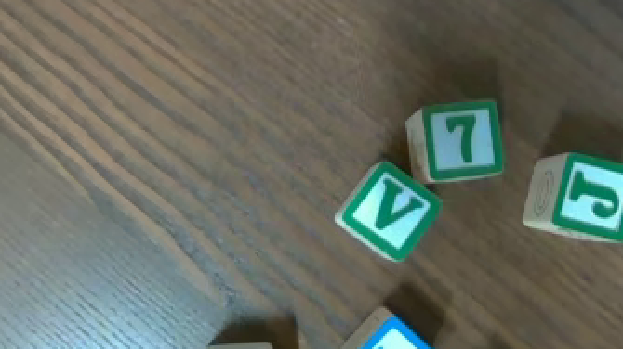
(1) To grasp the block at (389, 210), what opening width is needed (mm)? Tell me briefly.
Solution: 31mm
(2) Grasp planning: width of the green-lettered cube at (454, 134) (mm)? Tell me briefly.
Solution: Roughly 35mm.
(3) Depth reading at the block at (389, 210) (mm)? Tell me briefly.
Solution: Somewhere near 239mm.
